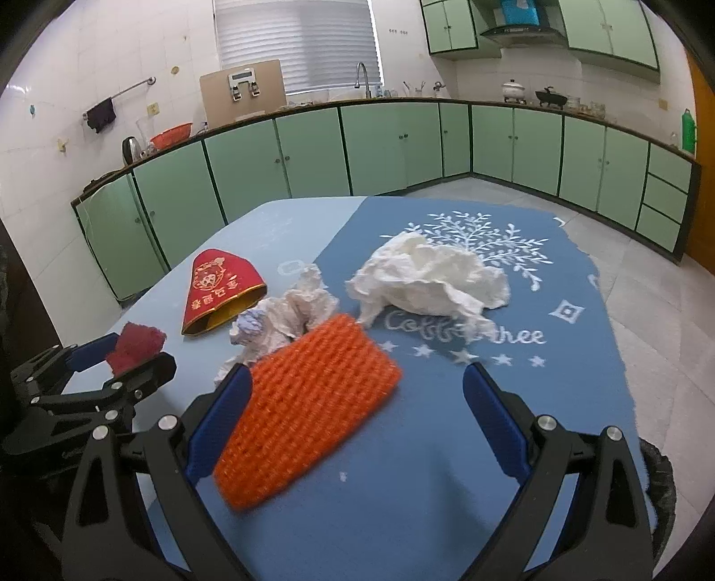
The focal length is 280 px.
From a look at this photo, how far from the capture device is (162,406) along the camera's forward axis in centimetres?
16.8

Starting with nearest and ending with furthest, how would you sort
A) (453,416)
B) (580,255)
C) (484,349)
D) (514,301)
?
(453,416) → (484,349) → (514,301) → (580,255)

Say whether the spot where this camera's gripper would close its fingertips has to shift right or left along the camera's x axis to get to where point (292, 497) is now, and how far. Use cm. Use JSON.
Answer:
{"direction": "left", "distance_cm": 3.8}

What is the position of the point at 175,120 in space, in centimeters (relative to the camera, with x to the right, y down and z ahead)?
(-127.9, -119.2, 129.3)

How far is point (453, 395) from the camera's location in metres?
0.16

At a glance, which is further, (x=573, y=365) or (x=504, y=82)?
(x=504, y=82)

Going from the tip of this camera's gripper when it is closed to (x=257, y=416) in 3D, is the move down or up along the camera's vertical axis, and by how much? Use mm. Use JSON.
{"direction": "down", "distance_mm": 34}

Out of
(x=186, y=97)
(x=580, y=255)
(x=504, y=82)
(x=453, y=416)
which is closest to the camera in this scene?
(x=453, y=416)

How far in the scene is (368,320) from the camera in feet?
0.72

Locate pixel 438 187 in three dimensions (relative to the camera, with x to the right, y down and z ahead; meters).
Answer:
(0.650, -0.873, 2.094)

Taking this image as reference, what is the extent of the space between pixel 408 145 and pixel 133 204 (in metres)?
1.88

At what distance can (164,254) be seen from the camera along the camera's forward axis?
126.7 cm

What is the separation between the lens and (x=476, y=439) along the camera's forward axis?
0.431ft

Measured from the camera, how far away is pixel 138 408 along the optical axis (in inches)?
6.50

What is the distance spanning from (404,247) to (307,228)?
22.5cm

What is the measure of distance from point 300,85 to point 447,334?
227.5 cm

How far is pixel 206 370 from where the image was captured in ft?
0.65

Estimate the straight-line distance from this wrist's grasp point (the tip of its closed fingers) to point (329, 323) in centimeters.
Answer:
5.5

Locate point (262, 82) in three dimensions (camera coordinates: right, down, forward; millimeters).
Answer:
(-627, -1355, 1297)

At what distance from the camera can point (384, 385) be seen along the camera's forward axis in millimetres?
154

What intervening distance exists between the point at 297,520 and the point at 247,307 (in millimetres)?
203

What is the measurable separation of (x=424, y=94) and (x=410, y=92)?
16.6 cm

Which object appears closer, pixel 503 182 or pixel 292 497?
pixel 292 497

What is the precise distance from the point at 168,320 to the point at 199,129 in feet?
6.03

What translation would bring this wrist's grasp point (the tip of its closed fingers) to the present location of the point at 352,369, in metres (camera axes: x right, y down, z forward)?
(-0.005, 0.008, 0.028)

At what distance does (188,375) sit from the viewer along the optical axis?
0.638ft

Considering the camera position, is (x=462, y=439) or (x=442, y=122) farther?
(x=442, y=122)
